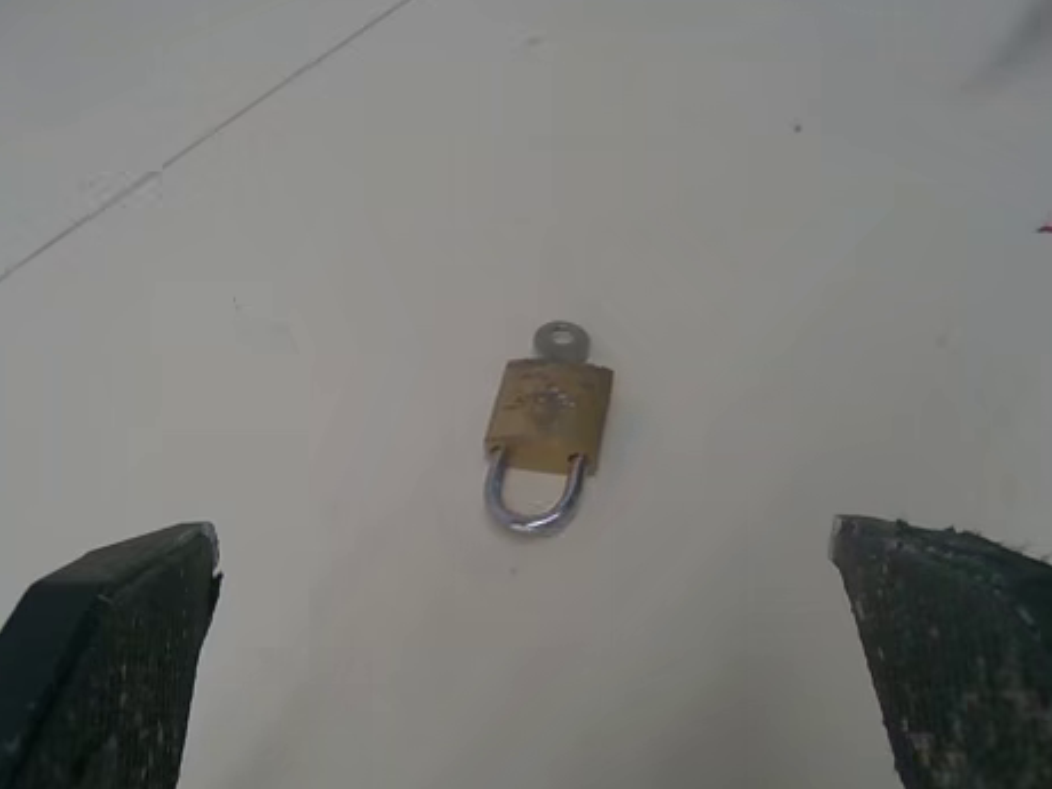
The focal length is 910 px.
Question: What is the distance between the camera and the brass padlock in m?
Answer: 0.190 m

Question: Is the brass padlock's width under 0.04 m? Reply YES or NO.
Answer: YES

